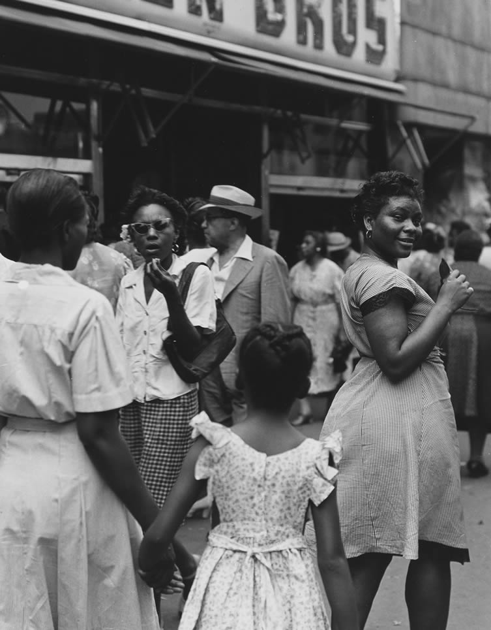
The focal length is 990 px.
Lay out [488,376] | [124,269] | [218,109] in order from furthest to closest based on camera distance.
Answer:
1. [218,109]
2. [488,376]
3. [124,269]

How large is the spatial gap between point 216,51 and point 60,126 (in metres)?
1.73

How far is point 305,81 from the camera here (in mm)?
10367

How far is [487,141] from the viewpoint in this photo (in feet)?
51.7

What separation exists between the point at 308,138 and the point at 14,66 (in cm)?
470

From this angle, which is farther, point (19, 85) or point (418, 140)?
point (418, 140)

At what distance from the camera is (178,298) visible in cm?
388

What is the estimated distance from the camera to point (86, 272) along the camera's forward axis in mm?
4836

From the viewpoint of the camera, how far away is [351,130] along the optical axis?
43.5ft

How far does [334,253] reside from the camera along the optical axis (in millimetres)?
11070

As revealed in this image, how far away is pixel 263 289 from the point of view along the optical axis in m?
5.72

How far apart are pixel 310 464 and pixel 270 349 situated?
321 mm

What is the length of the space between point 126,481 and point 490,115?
14367 mm

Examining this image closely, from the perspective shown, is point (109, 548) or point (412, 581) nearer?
point (109, 548)

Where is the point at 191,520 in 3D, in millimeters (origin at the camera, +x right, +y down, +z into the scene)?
(-333, 1263, 6074)

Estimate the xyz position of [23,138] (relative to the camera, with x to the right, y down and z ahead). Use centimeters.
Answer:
(-198, -157, 884)

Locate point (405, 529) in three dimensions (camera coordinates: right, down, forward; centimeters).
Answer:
(54, 72, 333)

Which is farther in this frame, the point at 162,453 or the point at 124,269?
the point at 124,269

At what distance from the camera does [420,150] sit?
46.0 feet

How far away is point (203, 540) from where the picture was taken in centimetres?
559

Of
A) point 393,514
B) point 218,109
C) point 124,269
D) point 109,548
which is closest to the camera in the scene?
point 109,548

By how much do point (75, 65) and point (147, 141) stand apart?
38.6 inches

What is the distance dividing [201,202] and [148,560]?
4.03 metres
